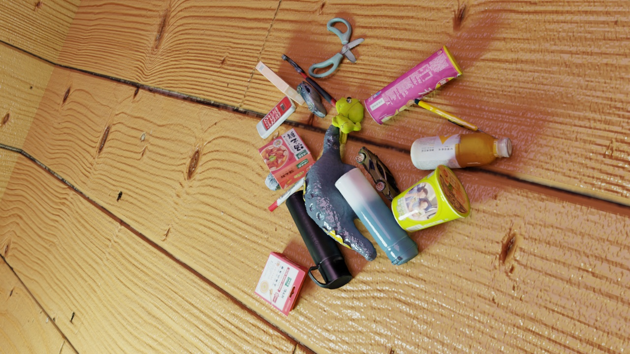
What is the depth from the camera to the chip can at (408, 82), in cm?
100.1
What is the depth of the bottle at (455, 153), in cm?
89.8
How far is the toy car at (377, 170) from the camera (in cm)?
99.3
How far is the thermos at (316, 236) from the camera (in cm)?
104.5
